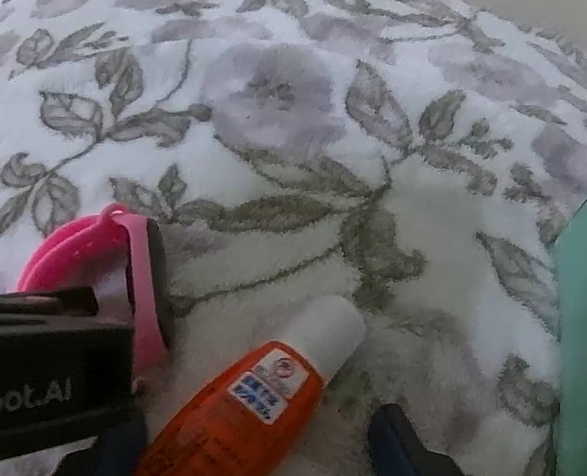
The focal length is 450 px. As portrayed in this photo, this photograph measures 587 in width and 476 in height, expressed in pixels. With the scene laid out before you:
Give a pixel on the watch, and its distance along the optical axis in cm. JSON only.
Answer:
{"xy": [143, 286], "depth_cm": 11.9}

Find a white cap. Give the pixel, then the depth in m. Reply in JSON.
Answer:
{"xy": [329, 334], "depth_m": 0.119}

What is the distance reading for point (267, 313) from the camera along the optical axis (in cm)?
13.7

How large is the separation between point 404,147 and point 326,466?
0.416ft

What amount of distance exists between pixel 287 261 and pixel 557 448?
108 mm

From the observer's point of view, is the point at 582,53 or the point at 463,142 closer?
the point at 463,142

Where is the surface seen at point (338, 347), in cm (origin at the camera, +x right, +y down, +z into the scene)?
(1.2, 2.9, 11.7)

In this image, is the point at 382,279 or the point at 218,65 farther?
the point at 218,65

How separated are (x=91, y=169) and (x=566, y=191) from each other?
20.3 centimetres

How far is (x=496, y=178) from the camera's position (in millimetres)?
176

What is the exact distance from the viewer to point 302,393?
10.6cm

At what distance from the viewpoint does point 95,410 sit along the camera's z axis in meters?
0.066

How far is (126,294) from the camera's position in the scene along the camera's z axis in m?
0.137

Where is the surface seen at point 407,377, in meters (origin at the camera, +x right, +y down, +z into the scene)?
(0.034, 0.041, 0.127)

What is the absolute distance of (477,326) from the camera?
0.452 feet

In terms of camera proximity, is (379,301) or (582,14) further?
(582,14)

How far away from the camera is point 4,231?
150 mm

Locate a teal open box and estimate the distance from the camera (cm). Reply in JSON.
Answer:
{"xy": [580, 347], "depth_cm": 11.9}

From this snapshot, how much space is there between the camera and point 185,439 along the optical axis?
0.096 metres

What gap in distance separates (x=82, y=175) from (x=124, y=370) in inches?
4.72
